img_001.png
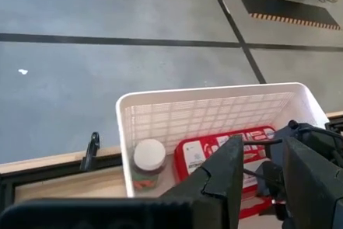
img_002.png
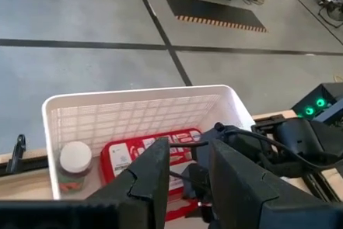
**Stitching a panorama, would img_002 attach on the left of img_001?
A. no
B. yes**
A.

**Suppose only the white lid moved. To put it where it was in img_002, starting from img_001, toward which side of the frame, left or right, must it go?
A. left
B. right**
A.

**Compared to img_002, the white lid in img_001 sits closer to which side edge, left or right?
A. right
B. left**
A.

